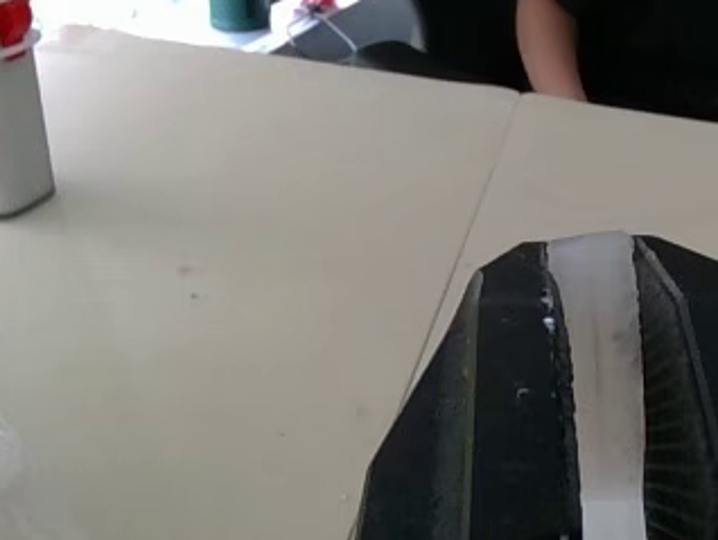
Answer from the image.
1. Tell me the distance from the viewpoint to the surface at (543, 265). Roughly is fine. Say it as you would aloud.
Eighty-eight millimetres
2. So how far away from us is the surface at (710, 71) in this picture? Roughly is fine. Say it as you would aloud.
Eight hundred seventy-four millimetres
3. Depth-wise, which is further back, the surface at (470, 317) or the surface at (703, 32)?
The surface at (703, 32)
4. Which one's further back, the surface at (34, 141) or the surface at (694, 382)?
The surface at (34, 141)
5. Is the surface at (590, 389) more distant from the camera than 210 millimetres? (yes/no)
No
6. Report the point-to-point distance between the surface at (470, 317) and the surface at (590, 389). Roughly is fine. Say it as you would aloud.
Fifteen millimetres
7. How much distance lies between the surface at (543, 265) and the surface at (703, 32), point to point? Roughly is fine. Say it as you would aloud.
Eight hundred seventy-two millimetres
